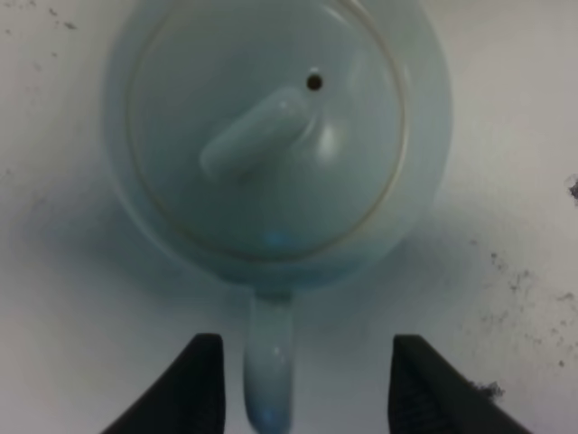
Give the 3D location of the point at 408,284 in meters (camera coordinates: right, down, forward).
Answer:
(0.038, 0.022, 0.175)

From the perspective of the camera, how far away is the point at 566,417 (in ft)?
0.593

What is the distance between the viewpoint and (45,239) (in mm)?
179

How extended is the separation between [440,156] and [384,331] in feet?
0.193

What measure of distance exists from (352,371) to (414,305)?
30 millimetres

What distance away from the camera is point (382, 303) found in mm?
177

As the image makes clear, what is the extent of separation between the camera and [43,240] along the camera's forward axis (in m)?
0.179

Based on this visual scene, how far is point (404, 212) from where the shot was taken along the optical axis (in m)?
0.167

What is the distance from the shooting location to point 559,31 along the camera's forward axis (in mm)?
155

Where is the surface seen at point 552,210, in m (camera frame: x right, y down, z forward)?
(0.079, -0.001, 0.166)

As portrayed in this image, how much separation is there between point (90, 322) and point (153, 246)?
3.5 centimetres

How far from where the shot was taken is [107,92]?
0.166m

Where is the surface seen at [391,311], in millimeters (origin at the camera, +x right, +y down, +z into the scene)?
(33, 31, 177)

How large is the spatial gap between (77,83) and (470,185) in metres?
0.122

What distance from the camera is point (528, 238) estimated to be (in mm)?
168

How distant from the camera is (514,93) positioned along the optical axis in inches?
6.28

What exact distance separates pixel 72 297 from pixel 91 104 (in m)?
0.064
